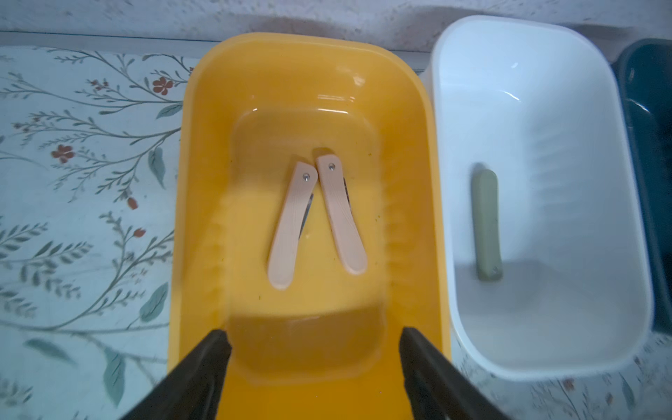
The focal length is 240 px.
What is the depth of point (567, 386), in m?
0.209
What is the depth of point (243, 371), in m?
0.180
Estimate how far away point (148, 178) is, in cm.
19.3
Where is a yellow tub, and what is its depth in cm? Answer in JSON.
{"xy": [288, 98], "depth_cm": 20.0}
